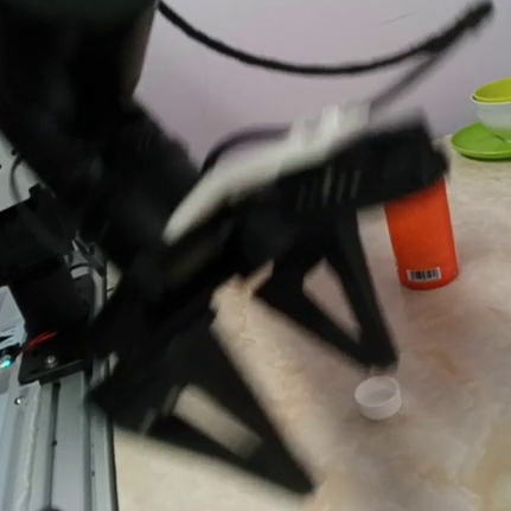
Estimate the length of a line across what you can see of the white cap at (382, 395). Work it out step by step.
True span ≈ 2.9 cm
Opposite edges: (357, 405), (399, 390)
Apparent span = √((399 − 357)² + (405 − 390)²) = 45 px
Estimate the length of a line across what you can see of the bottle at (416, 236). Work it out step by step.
True span ≈ 4.9 cm
Opposite edges: (392, 241), (452, 231)
Apparent span = √((452 − 392)² + (241 − 231)²) = 61 px
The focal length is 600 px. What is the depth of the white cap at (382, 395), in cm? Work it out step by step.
Depth = focal length × true span / apparent span = 600 × 2.9 / 45 = 38.7 cm
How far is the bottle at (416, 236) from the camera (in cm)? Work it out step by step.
Depth = focal length × true span / apparent span = 600 × 4.9 / 61 = 48.2 cm
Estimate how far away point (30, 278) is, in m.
0.53
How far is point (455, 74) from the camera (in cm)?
90.4
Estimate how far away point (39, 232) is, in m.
0.51
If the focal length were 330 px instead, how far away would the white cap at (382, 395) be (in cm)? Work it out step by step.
Depth = focal length × true span / apparent span = 330 × 2.9 / 45 = 21.3 cm
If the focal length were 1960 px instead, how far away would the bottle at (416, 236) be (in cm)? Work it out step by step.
Depth = focal length × true span / apparent span = 1960 × 4.9 / 61 = 157.4 cm
